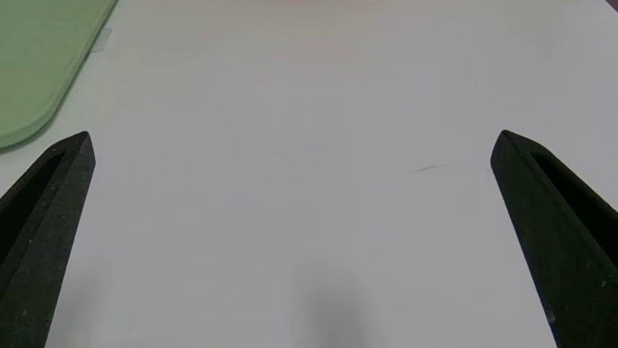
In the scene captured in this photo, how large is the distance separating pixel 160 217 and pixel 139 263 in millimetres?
26

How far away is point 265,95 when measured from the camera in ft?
1.00

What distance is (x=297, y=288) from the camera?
20.8 cm

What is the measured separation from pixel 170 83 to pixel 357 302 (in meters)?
0.17

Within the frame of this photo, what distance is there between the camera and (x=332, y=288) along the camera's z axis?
0.21 m

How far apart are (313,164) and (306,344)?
0.328 feet

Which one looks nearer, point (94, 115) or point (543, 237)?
point (543, 237)

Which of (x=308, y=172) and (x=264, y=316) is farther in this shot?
(x=308, y=172)

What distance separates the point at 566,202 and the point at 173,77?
252 mm

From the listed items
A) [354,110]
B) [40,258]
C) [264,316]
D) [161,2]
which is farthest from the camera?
[161,2]

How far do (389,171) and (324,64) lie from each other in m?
0.10

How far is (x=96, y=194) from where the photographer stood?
0.23 metres

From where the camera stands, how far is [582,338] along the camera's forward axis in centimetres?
8.7

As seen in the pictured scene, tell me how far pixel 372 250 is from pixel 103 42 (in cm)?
22.2

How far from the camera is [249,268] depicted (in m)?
0.21

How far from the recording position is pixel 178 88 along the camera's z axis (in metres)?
0.30

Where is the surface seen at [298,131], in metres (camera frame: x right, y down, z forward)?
(-0.006, -0.023, 0.283)

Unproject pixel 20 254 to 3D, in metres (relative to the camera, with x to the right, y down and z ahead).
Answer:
(-0.044, 0.012, 0.074)

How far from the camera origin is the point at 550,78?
361 mm

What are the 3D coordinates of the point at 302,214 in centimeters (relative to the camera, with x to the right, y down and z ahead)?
(-0.4, 1.9, 23.8)

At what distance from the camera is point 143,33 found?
34.0 centimetres

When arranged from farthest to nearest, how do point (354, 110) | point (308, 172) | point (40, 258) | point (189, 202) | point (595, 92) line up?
point (595, 92)
point (354, 110)
point (308, 172)
point (189, 202)
point (40, 258)
